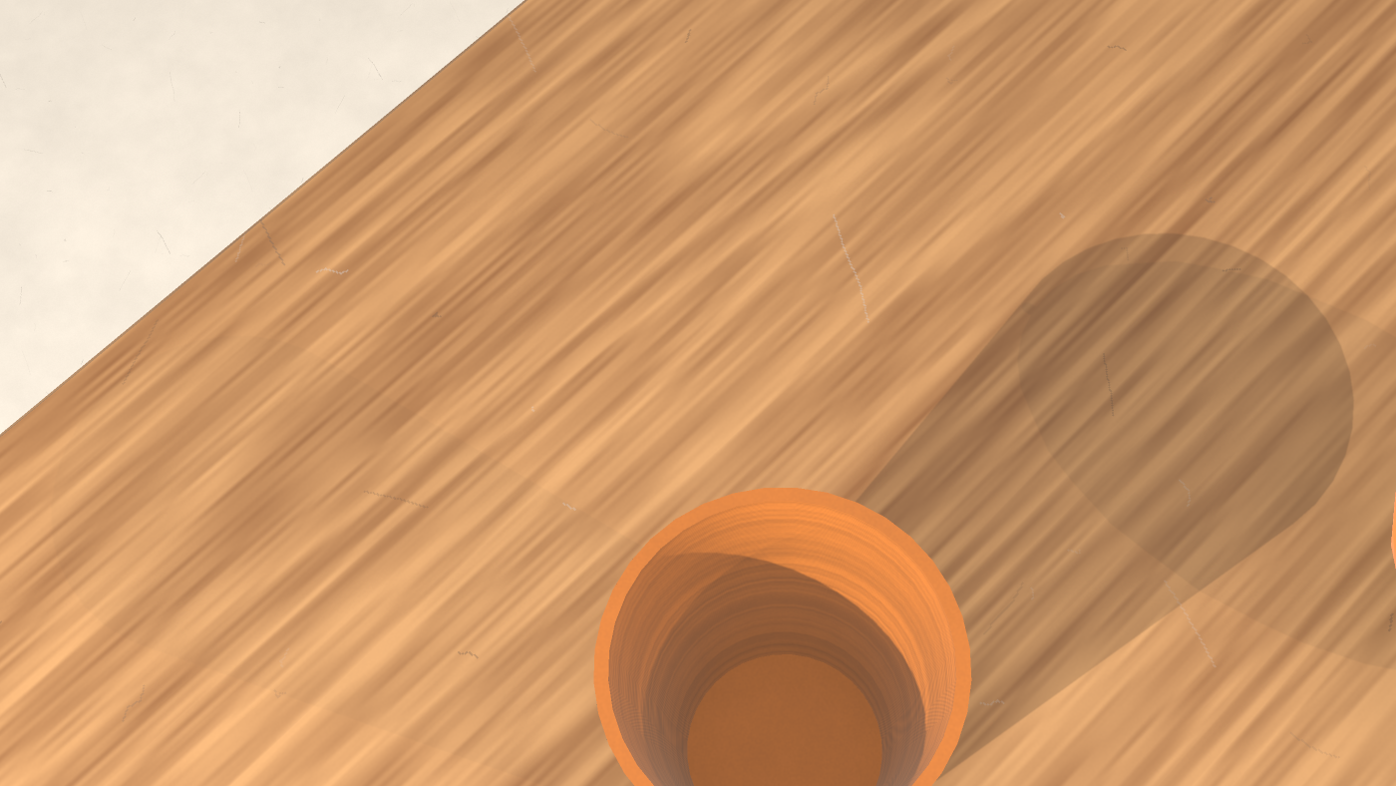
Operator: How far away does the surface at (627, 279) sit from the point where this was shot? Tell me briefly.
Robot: Depth: 50.2 cm.
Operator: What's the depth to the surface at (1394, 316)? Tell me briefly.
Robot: That's 48.6 cm.
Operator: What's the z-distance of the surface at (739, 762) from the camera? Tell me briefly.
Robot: Its depth is about 44.4 cm.
